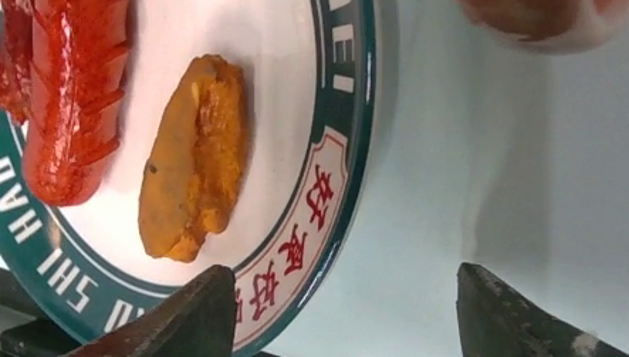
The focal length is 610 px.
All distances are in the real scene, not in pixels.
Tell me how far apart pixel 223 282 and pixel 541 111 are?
0.267 ft

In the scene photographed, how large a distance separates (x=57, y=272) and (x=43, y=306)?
14 mm

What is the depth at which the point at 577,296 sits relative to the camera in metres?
0.14

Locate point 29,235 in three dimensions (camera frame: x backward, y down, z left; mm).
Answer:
(-243, 22, 111)

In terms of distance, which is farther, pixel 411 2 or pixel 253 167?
pixel 253 167

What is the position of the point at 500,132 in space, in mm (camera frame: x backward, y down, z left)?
(-145, -11, -45)

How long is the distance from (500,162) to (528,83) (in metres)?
0.02

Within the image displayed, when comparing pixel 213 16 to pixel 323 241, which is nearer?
pixel 323 241

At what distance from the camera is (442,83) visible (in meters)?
0.15

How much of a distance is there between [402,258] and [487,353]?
0.05 metres

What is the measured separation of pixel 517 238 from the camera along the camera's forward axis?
0.15 meters

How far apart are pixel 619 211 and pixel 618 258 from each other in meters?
0.01

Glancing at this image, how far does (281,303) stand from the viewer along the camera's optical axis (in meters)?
0.16

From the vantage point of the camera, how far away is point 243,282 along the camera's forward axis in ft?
0.60

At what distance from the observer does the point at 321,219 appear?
15.5cm

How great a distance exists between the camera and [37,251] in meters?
0.24

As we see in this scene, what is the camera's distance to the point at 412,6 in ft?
0.50

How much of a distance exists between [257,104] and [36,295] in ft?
0.41

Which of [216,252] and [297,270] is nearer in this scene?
[297,270]

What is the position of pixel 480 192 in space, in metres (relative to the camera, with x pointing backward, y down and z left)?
(-0.150, 0.004, -0.042)

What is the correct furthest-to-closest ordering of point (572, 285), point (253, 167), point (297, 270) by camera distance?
point (253, 167), point (297, 270), point (572, 285)

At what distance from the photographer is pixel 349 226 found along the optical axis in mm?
148

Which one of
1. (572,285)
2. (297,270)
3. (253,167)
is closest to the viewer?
(572,285)
